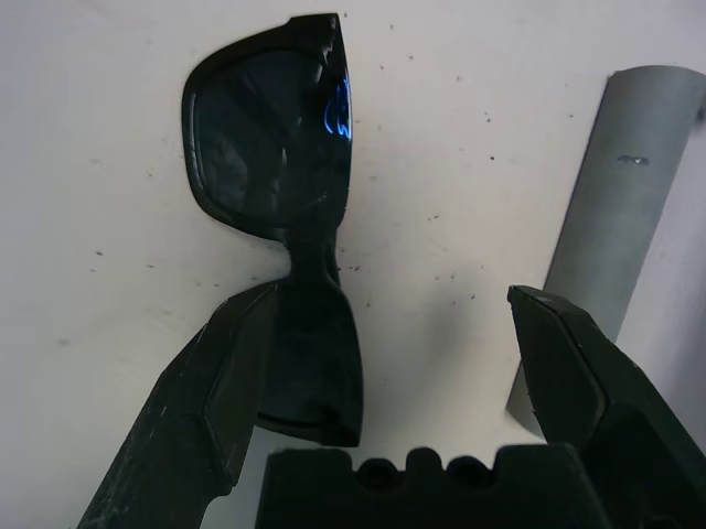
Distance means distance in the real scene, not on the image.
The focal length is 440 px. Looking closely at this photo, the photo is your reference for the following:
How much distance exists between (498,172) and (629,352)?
123 millimetres

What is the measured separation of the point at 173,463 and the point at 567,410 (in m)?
0.077

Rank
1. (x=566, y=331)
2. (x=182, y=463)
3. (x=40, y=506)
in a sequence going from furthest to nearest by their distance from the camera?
(x=40, y=506) → (x=566, y=331) → (x=182, y=463)

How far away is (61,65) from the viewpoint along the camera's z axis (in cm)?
12.1

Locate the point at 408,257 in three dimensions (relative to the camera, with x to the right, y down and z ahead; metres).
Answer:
(0.023, -0.002, 0.169)

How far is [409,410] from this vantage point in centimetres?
19.0

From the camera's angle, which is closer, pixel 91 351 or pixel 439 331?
pixel 91 351

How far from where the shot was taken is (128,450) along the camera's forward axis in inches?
2.66

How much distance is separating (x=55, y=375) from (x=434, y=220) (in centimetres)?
14.4

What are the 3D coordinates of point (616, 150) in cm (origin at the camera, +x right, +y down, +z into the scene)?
(10.4, -4.4, 16.9)

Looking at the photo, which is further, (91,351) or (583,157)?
(583,157)

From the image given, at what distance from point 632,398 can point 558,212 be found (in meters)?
0.122

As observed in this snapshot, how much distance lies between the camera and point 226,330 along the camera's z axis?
0.095m

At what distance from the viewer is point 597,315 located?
17.3 cm

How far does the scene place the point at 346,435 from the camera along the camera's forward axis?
6.76 inches

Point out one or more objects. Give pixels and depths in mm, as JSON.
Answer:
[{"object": "black sunglasses", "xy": [285, 236], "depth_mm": 144}]

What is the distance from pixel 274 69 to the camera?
13.1cm

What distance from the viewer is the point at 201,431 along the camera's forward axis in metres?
0.076
